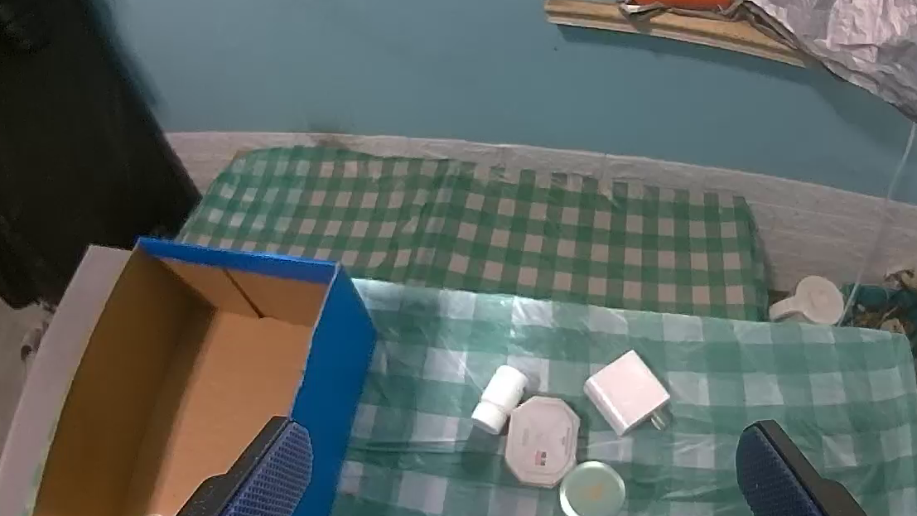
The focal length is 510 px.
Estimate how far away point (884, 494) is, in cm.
33.7
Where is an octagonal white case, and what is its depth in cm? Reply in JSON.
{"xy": [542, 438], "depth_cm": 37.0}
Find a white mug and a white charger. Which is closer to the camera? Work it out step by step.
White mug: pixel (814, 301), depth ≈ 96.2 cm
White charger: pixel (625, 393), depth ≈ 38.3 cm
Comparison: 38.3 < 96.2
Closer to the camera: white charger
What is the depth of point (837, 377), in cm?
40.3
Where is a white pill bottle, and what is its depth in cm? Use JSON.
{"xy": [501, 397], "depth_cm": 38.5}
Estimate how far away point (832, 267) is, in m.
1.090
